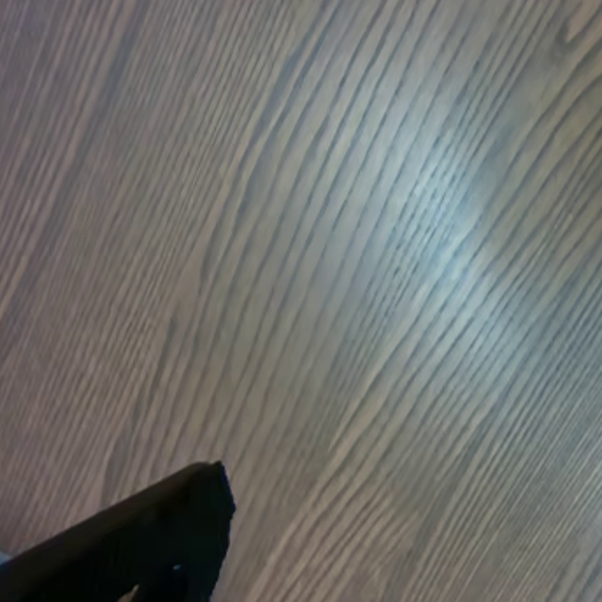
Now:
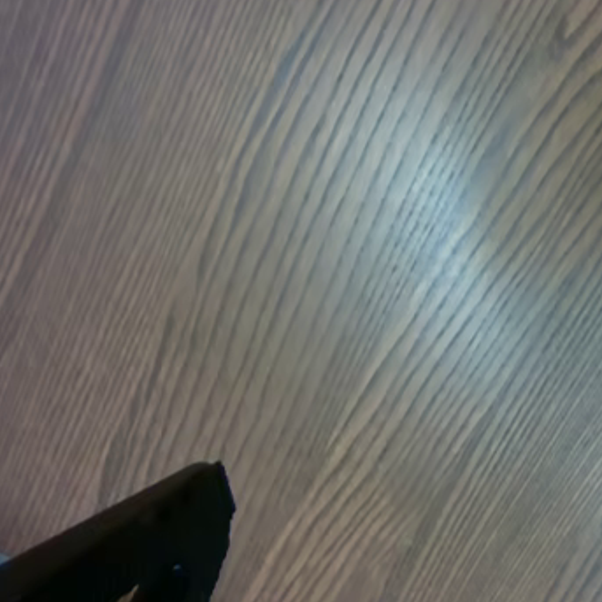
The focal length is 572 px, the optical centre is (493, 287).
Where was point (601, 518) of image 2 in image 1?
out of view
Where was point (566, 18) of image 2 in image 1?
[566, 23]
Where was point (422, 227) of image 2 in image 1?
[423, 230]
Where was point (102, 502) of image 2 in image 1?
[105, 503]
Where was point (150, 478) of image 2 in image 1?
[152, 479]
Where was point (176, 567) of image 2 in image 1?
on the gripper
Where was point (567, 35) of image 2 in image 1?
[568, 41]
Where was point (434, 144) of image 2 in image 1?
[436, 148]
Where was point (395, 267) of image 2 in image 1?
[397, 270]
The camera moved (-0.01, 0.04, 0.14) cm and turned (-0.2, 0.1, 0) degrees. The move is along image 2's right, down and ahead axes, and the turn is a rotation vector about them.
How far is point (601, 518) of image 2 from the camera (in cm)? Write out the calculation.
In image 1: out of view, so can't triangulate
Depth by eye ≈ 34.7 cm
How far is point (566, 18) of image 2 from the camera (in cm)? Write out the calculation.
In image 1: (566, 23)
Lens distortion: small
With the camera's turn undone = (566, 23) rotated by (0.2, -0.1, 0) degrees = (565, 21)
Shift in y = 21 − 18 = 3 px, too small to triangulate
Depth by eye ≈ 29.0 cm
